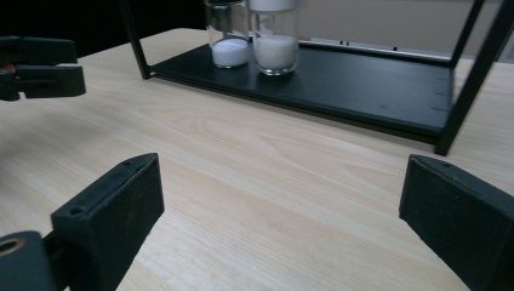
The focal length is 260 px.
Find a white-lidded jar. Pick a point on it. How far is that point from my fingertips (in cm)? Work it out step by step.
Where the fingertips would meet: at (277, 165), depth ≈ 11.2 cm
White-lidded jar: at (273, 13), depth ≈ 30.3 cm
Ahead = object depth - fingertip depth = 30.3 - 11.2 = 19.1 cm
Right of the fingertips ≈ 1.1 cm
Down from the fingertips ≈ -16.1 cm
Straight-line distance = √(ahead² + right² + down²) = √(19.1² + 1.1² + (-16.1)²) = 25.0 cm
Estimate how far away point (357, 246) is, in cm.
16.2
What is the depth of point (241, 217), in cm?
18.3
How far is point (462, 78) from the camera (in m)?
0.354
